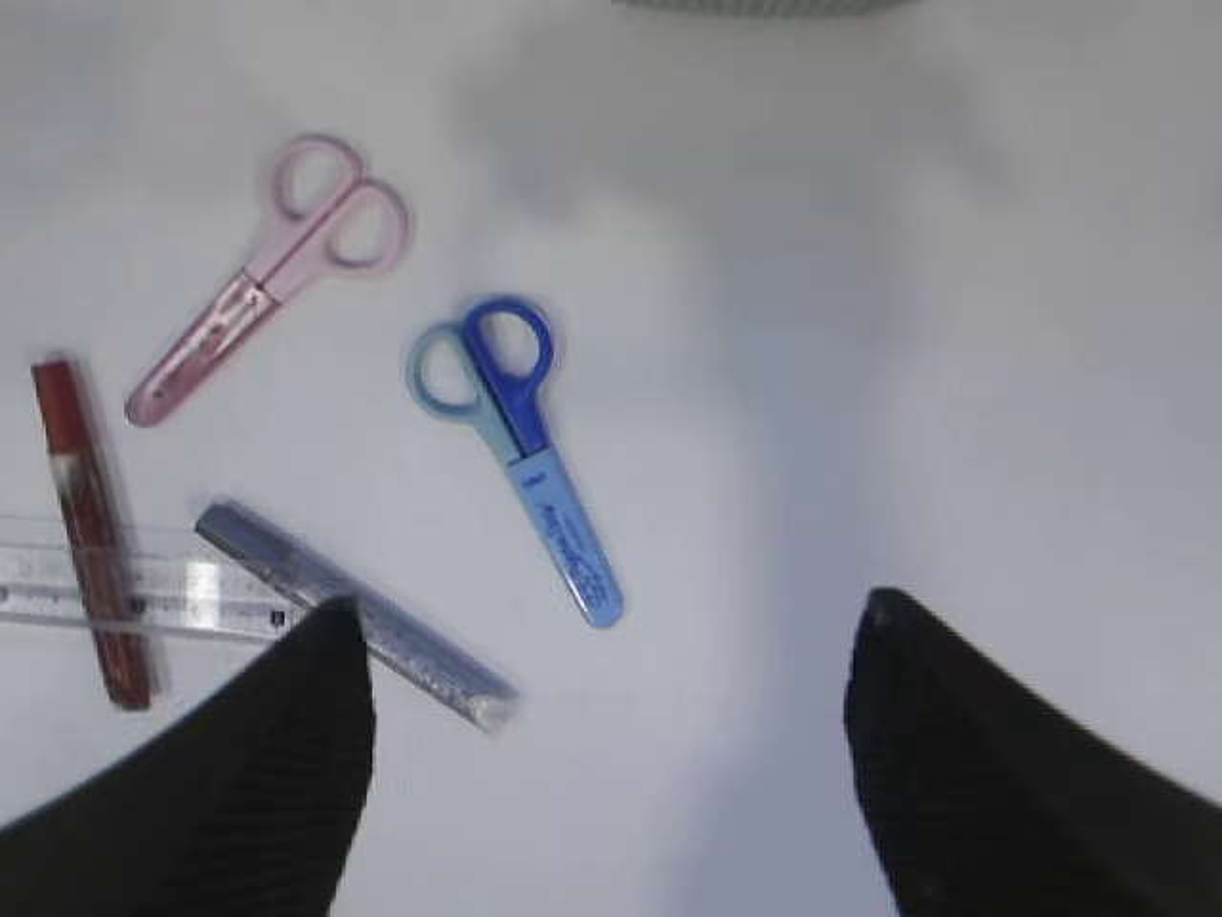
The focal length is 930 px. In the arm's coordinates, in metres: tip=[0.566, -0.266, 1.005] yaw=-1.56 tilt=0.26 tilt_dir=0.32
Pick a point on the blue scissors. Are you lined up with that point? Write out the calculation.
Blue scissors: at (503, 411)
Spot straight below the gripper: (643, 391)
Error right in the image: about -0.049 m
Error up in the image: about -0.006 m
Image right, in the arm's axes = (cos(yaw), sin(yaw)) = (cos(-1.56), sin(-1.56)) = (0.011, -1.000)
Image up, in the arm's axes = (-sin(yaw), cos(yaw)) = (1.000, 0.011)
Move = error right * image right + error up * image up = -0.049 * (0.011, -1.000) + (-0.006) * (1.000, 0.011) = (-0.007, 0.049) m
Goal = tip + move = (0.566, -0.266) + (-0.007, 0.049) = (0.559, -0.217) m
Length of the move = sqrt((-0.007)^2 + 0.049^2) = 0.049 m
Lined up (within 0.02 m)? 0.049 >= 0.02, so no
